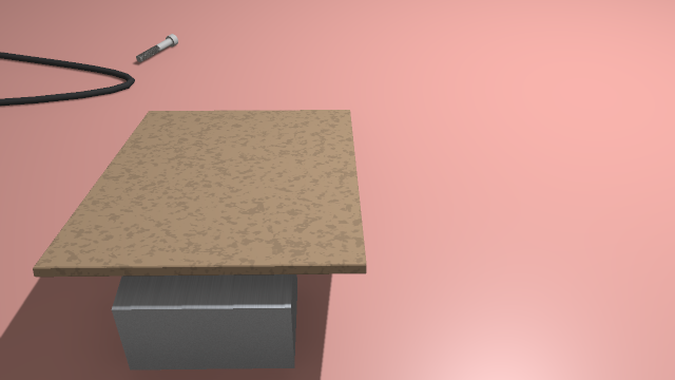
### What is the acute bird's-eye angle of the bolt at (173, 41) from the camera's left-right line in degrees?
57

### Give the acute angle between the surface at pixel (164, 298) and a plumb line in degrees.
90

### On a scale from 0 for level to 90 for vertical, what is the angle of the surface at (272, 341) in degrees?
90

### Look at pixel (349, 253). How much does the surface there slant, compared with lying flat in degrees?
15

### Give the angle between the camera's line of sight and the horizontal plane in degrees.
39

